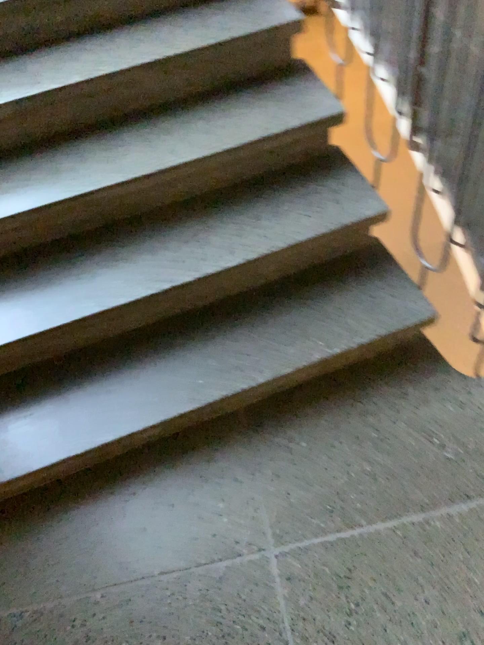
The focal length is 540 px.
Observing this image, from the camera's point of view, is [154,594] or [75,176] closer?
[154,594]

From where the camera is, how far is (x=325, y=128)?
1621 millimetres

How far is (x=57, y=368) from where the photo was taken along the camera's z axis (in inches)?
61.7

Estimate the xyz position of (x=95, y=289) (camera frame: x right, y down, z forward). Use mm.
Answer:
(-407, -73, 1513)

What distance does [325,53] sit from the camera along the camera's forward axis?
180 cm

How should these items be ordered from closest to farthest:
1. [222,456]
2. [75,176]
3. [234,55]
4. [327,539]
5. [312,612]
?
[312,612] → [327,539] → [222,456] → [75,176] → [234,55]

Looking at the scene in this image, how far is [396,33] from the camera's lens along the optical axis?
1197 millimetres

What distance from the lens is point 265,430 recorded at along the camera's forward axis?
150 cm

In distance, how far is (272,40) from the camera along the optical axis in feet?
5.70

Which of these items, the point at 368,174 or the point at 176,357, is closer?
the point at 176,357

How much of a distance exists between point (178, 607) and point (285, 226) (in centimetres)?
103

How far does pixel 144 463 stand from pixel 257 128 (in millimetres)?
1027

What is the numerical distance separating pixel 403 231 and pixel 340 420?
564mm

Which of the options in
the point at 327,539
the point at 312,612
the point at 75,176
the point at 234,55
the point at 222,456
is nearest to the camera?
the point at 312,612

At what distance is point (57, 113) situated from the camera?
5.45 feet

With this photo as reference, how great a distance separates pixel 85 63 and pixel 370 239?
3.41 ft

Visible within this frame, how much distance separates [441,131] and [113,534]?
5.99 feet

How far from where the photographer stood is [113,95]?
1682mm

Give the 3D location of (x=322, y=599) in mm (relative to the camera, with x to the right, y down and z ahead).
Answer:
(186, 647, 1229)

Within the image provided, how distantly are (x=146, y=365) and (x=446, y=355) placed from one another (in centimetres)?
85

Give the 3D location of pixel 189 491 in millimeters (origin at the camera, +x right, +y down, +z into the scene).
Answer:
(-136, 462, 1419)

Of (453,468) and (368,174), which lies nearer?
(453,468)

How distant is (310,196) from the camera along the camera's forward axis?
1.64 meters
